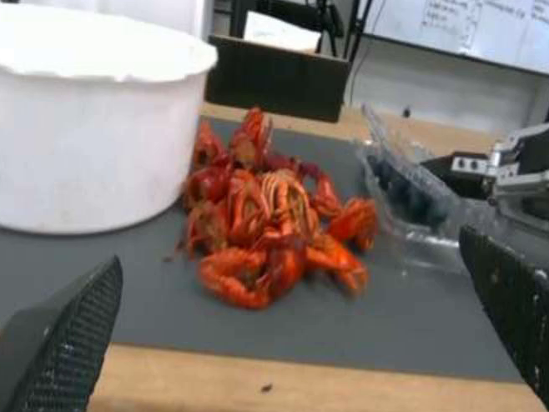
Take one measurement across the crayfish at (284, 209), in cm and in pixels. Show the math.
Actual size ≈ 15.6 cm
Edge pixels: (184, 205), (375, 214)
Size in the image = sqrt((375 - 184)^2 + (214 - 205)^2) = 191 px
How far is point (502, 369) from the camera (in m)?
0.243
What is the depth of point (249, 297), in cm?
24.5
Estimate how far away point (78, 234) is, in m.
0.278
